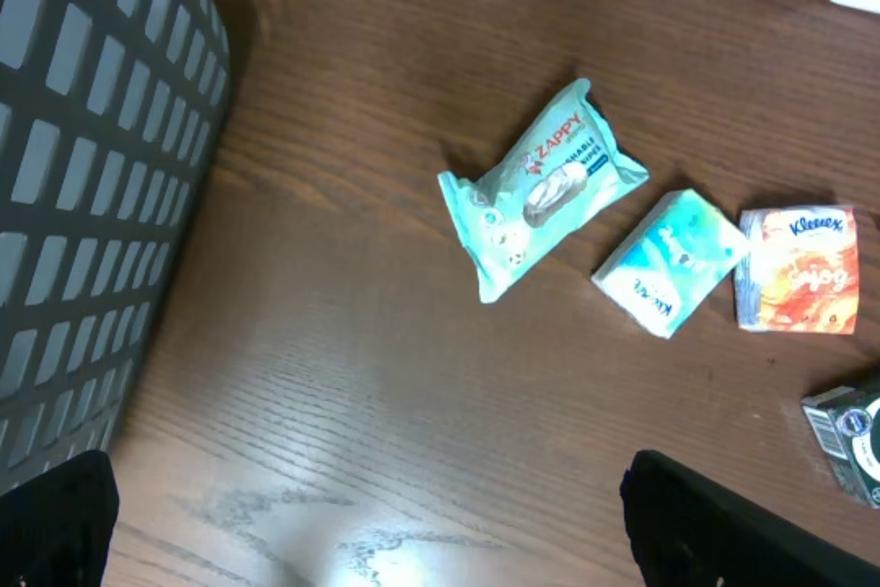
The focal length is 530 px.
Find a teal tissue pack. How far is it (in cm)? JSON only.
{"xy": [564, 173], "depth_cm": 29.6}
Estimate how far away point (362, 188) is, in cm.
34.3
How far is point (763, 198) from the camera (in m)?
0.32
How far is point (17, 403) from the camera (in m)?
0.21
